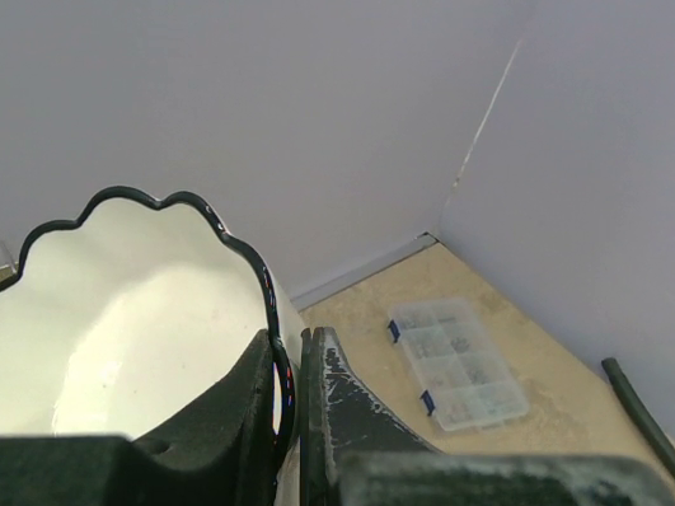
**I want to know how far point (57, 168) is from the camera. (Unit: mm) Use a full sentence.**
Relative to the camera, point (57, 168) sits at a depth of 453 mm.

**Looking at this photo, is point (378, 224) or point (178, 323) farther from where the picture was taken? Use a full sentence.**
Out of point (378, 224) and point (178, 323), the one further from the camera is point (378, 224).

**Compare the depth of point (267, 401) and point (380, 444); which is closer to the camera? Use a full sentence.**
Of point (380, 444) and point (267, 401), the one nearer the lens is point (380, 444).

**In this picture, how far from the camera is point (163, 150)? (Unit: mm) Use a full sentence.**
The range from the camera to point (163, 150) is 518 mm.

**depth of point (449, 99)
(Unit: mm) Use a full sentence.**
In this image, the depth of point (449, 99) is roughly 805 mm.

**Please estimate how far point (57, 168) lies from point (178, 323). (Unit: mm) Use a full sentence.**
The 3D distance between point (57, 168) and point (178, 323) comes to 339 mm.

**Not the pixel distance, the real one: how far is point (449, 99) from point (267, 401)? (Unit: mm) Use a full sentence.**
A straight line from point (449, 99) to point (267, 401) would be 769 mm long.

